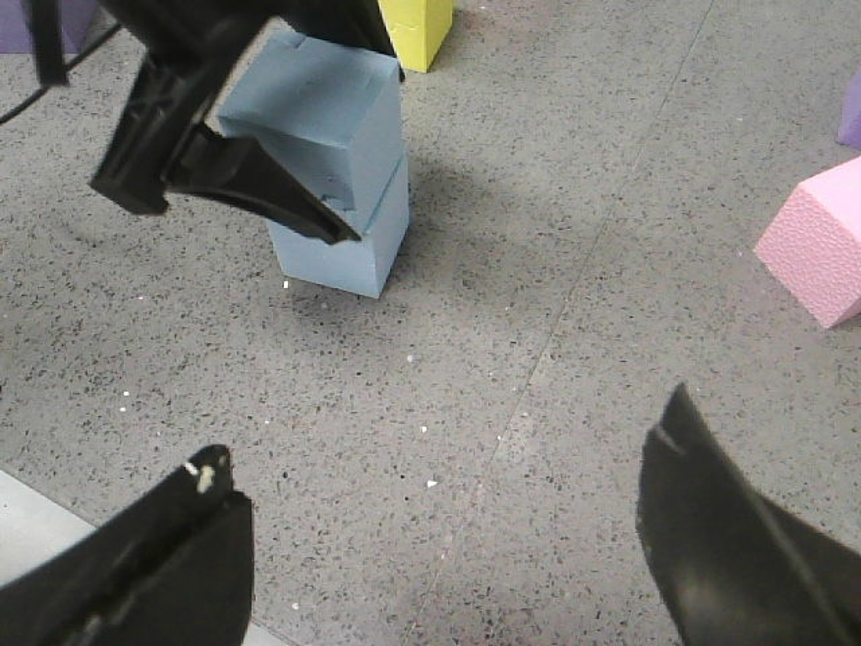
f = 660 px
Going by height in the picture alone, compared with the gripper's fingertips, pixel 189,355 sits higher.
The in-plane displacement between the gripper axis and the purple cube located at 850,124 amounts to 10.5 inches right and 1.2 inches up.
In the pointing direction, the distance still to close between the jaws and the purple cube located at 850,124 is 13.6 inches.
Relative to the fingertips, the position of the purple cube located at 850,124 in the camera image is higher.
